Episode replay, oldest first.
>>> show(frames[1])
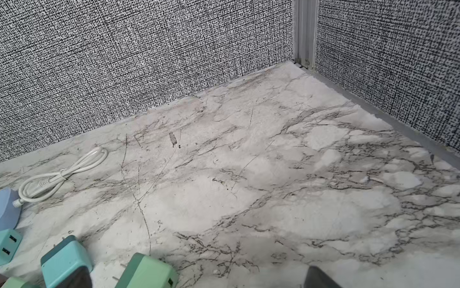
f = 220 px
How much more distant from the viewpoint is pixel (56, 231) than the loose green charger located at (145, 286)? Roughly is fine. 9 centimetres
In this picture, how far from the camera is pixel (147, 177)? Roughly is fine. 32 centimetres
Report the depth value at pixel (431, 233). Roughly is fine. 21 centimetres
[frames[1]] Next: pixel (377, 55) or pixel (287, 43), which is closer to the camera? Pixel (377, 55)
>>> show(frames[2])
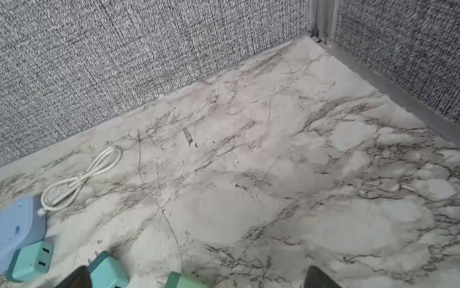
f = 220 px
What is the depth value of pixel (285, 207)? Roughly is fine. 27 centimetres
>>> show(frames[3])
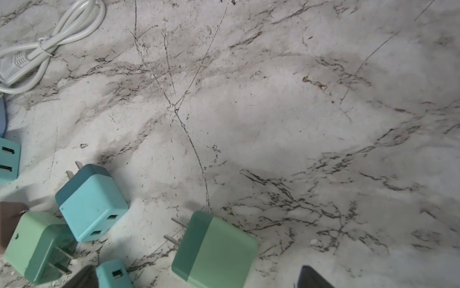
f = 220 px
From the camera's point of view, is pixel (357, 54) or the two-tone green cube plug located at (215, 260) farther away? Pixel (357, 54)
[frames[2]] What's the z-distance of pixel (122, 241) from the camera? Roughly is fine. 28 centimetres
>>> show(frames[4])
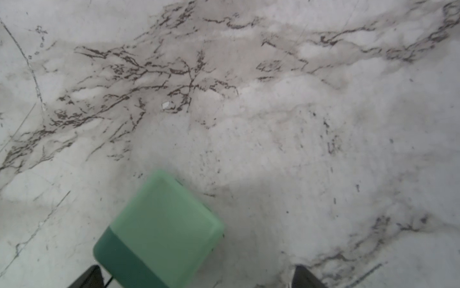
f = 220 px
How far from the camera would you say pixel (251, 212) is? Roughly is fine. 12 centimetres
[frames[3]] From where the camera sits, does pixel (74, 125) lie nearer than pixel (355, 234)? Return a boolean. False
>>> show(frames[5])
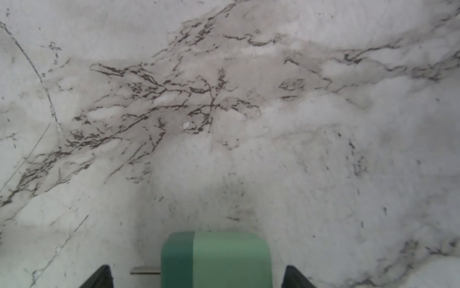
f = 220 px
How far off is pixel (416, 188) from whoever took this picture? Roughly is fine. 13 centimetres
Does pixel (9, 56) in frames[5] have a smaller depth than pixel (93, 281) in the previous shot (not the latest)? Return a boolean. False
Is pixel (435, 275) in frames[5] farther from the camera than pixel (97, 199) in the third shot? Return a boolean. False
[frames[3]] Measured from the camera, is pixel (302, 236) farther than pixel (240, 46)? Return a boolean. False
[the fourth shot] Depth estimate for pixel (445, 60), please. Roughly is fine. 14 centimetres
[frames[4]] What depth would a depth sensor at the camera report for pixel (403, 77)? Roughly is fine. 14 centimetres
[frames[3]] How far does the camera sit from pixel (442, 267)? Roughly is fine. 14 centimetres
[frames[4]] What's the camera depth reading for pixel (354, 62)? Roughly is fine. 13 centimetres
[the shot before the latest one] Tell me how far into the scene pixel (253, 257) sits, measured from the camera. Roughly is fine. 11 centimetres
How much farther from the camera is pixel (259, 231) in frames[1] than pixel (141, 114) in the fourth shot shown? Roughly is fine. 11 centimetres
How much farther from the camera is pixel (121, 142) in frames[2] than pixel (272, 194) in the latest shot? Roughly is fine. 29 centimetres
